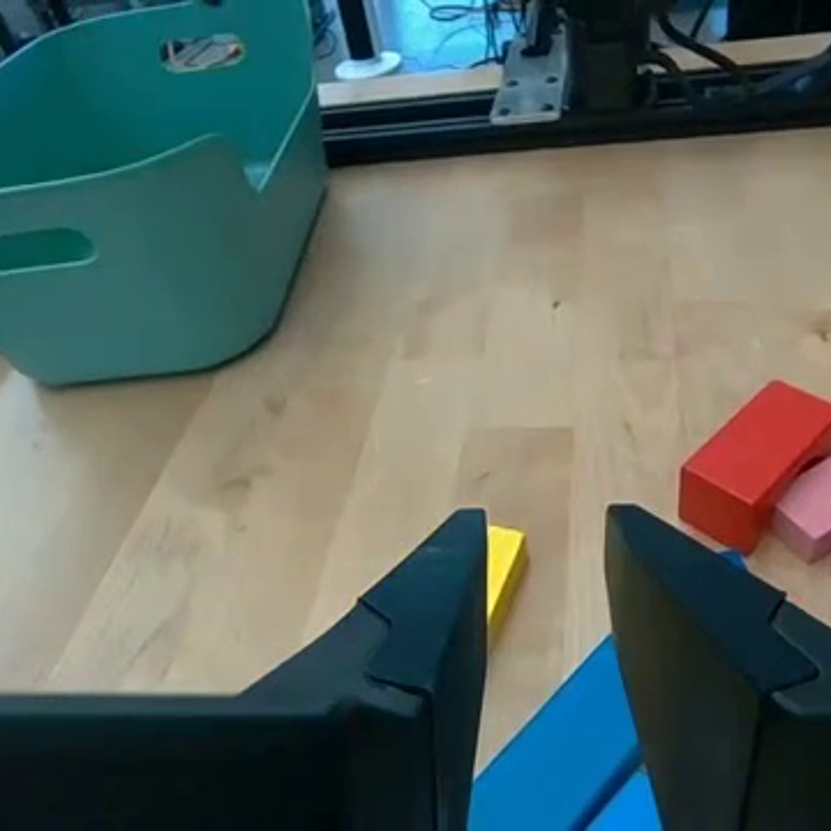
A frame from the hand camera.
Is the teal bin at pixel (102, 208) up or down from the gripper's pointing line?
For pointing at the teal bin at pixel (102, 208), the required vertical shift in gripper coordinates is up.
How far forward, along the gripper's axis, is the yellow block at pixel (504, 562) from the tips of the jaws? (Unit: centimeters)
13.6 cm more.
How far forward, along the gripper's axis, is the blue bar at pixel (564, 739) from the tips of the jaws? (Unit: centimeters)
7.7 cm more.
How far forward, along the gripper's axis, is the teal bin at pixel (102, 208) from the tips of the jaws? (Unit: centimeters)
22.8 cm more.
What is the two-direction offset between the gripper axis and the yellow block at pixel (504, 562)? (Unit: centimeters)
The gripper should go 0.1 cm to the left and 8.1 cm down.
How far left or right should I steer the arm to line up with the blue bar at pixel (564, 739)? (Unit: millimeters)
My estimate is 15 mm to the right.
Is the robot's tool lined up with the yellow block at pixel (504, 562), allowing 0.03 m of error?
no
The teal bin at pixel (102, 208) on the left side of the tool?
yes
